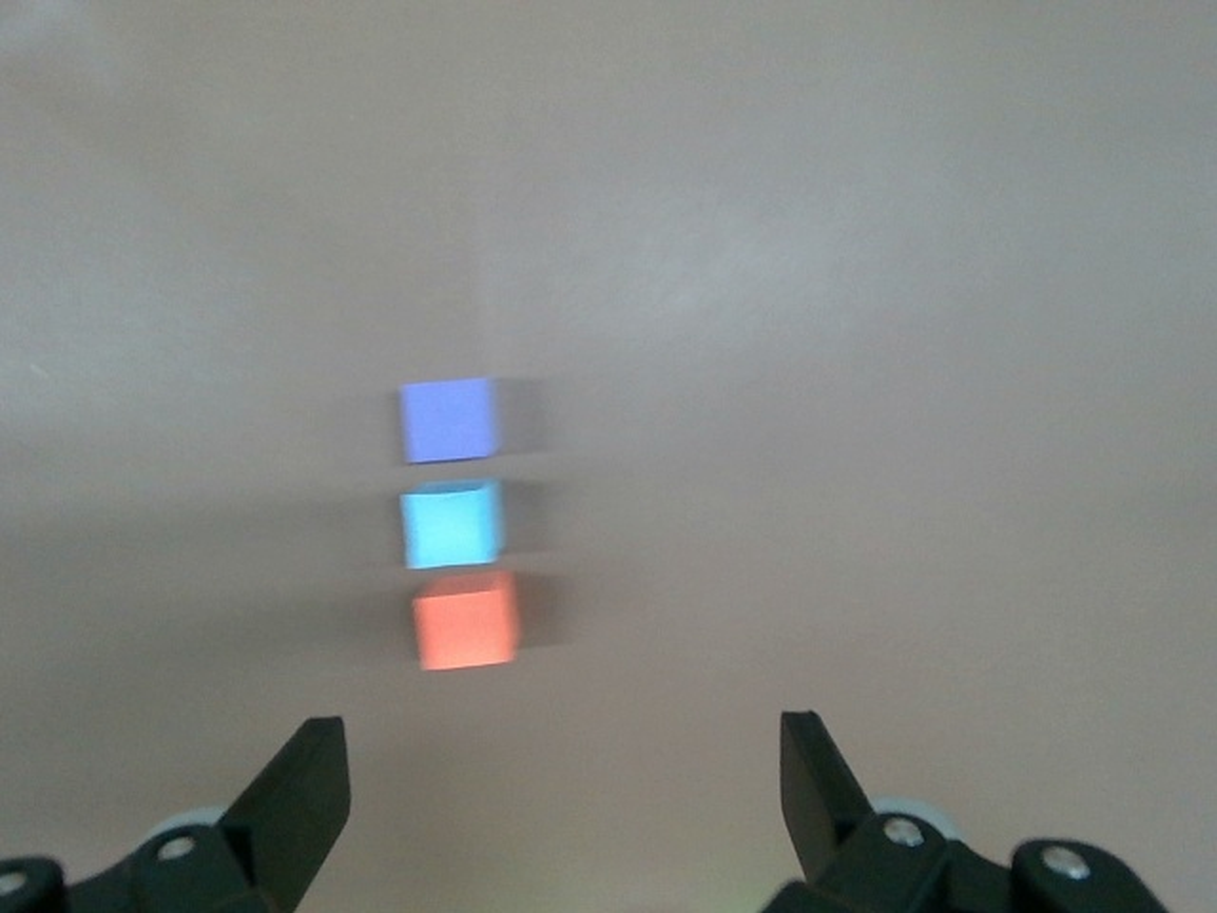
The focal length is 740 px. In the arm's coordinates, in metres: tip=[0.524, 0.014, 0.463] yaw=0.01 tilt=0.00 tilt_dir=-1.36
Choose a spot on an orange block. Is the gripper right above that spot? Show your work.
Orange block: pixel (466, 622)
Where the gripper would land: (594, 464)
Error right in the image ≈ -0.103 m
Error up in the image ≈ -0.118 m
Image right, in the arm's axes = (cos(yaw), sin(yaw)) = (cos(0.01), sin(0.01)) = (1.000, 0.010)
Image up, in the arm's axes = (-sin(yaw), cos(yaw)) = (-0.010, 1.000)
Move = error right * image right + error up * image up = -0.103 * (1.000, 0.010) + (-0.118) * (-0.010, 1.000) = (-0.102, -0.119) m
New position = tip + move = (0.524, 0.014) + (-0.102, -0.119) = (0.422, -0.105) m
Distance to move = sqrt((-0.102)^2 + (-0.119)^2) = 0.157 m
Lined up (within 0.02 m)? 0.157 >= 0.02, so no
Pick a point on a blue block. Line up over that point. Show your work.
Blue block: pixel (449, 518)
Where the gripper would land: (594, 464)
Error right in the image ≈ -0.112 m
Error up in the image ≈ -0.033 m
Image right, in the arm's axes = (cos(yaw), sin(yaw)) = (cos(0.01), sin(0.01)) = (1.000, 0.010)
Image up, in the arm's axes = (-sin(yaw), cos(yaw)) = (-0.010, 1.000)
Move = error right * image right + error up * image up = -0.112 * (1.000, 0.010) + (-0.033) * (-0.010, 1.000) = (-0.112, -0.034) m
New position = tip + move = (0.524, 0.014) + (-0.112, -0.034) = (0.412, -0.020) m
Distance to move = sqrt((-0.112)^2 + (-0.034)^2) = 0.117 m
Lined up to begin with (within 0.02 m)? 0.117 >= 0.02, so no
